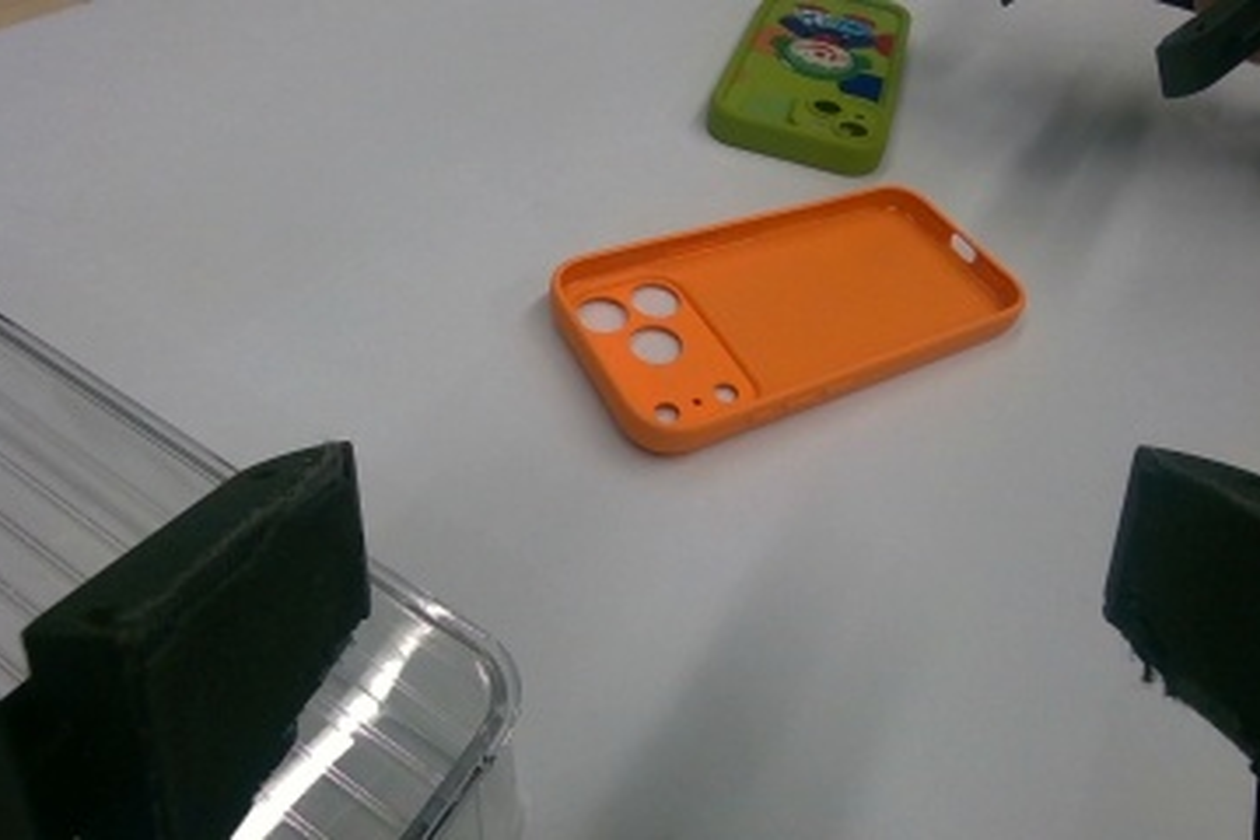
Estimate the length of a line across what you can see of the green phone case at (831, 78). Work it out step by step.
True size ≈ 7.6 cm
Opposite edges: (731, 53), (898, 95)
Apparent size = √((898 − 731)² + (95 − 53)²) = 172 px
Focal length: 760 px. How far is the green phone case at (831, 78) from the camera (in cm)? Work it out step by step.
Depth = focal length × true size / apparent size = 760 × 7.6 / 172 = 33.6 cm
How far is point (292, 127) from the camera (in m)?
0.292
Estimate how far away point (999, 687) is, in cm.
17.9
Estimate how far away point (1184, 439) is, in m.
0.238
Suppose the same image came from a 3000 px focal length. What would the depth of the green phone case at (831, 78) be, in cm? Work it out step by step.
Depth = focal length × true size / apparent size = 3000 × 7.6 / 172 = 132.6 cm
